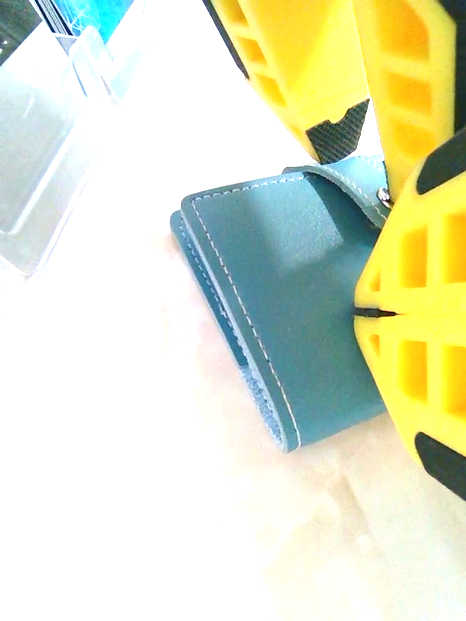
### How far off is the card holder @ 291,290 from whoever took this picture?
roughly 93 mm

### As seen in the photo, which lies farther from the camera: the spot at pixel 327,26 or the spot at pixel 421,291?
the spot at pixel 327,26

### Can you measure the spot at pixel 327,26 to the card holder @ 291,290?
roughly 69 mm

